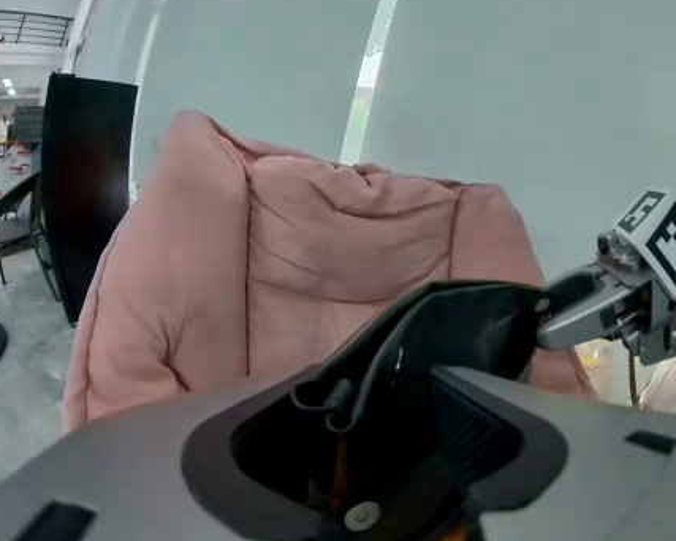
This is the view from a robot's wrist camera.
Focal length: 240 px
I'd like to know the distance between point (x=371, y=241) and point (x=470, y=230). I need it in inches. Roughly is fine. 8 inches
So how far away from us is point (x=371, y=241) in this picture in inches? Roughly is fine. 14 inches
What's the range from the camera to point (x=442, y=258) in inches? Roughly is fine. 16 inches
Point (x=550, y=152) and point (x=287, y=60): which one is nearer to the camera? point (x=550, y=152)
